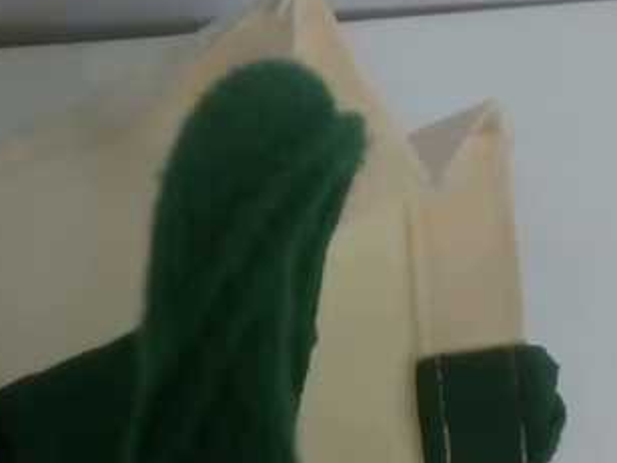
Operator: How far away does the spot at column 109, row 151 sit from the point where this was shot, in mm? Just the number.
Robot: 464
Operator: What's the straight distance from the spot at column 571, row 59 over to the spot at column 105, row 443, in mm? Just the number.
Robot: 292
Operator: Estimate the camera's range to the spot at column 105, row 443. (Unit: mm) Just the number.
Robot: 413
Operator: What is the true 3D distance from the spot at column 61, row 81 to the spot at column 51, row 97, in mm? Just the number.
Robot: 9
Operator: Give the depth of the spot at column 565, row 451 relative to the camera. (Unit: mm) Just the number.
Robot: 514
